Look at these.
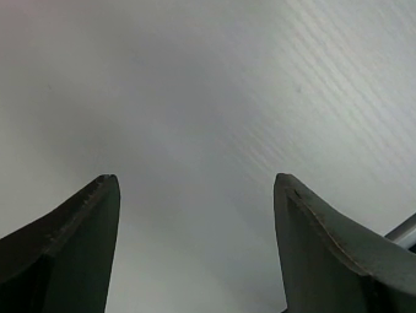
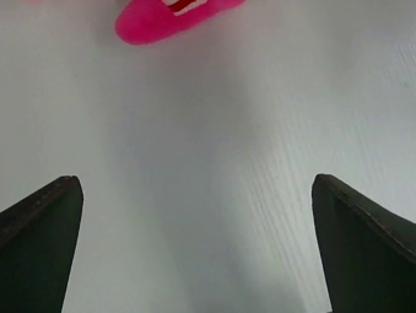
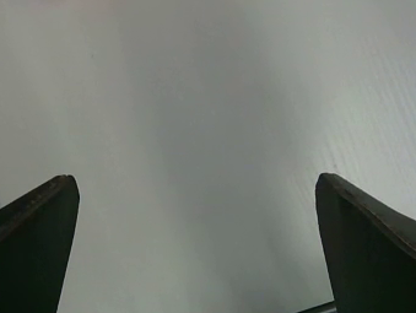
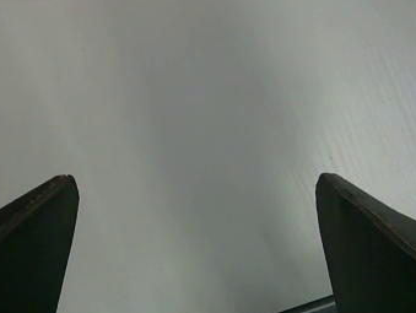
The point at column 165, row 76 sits 15.1 in from the camera.
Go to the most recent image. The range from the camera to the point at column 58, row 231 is 5.2 in.
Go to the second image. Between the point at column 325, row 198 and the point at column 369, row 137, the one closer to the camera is the point at column 325, row 198.
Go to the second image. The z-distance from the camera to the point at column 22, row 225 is 4.0 in.
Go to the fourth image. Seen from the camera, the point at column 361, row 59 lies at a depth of 14.2 in.
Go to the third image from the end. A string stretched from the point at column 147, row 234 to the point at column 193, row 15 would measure 7.5 in.
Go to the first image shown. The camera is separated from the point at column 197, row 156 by 11.0 in.
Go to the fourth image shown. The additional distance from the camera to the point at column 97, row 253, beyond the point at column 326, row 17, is 2.1 in.
